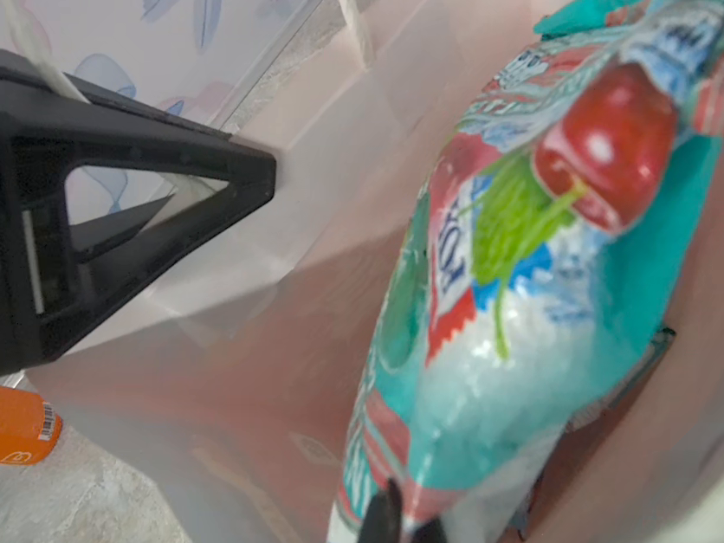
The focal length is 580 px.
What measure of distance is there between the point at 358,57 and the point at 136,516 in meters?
0.406

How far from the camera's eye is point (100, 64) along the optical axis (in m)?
0.534

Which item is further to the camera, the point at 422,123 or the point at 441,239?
the point at 422,123

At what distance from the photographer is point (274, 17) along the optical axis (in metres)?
0.644

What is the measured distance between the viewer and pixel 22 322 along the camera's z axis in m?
0.148

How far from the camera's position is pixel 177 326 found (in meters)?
0.206

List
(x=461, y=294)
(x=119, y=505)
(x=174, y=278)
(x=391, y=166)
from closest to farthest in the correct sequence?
(x=461, y=294)
(x=174, y=278)
(x=391, y=166)
(x=119, y=505)

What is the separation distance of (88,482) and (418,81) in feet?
1.431

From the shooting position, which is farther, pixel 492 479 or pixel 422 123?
pixel 422 123

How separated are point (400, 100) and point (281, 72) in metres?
0.404

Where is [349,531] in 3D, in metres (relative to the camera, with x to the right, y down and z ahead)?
(-0.002, 0.039, 0.101)

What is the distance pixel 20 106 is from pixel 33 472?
1.548 ft

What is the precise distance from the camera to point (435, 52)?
196 millimetres

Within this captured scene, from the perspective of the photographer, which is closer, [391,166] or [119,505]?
[391,166]

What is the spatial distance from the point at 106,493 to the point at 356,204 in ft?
1.228

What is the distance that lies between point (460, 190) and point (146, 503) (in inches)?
18.00

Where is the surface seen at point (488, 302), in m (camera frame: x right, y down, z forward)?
(0.017, 0.004, 0.077)

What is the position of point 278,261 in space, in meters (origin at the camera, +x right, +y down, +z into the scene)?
(-0.030, -0.004, 0.219)

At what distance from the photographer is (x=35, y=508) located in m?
0.512

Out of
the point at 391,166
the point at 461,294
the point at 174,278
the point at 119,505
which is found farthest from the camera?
the point at 119,505

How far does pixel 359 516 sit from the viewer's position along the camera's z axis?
9.8cm

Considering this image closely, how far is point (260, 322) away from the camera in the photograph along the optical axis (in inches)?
9.08

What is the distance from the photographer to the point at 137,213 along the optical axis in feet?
0.611
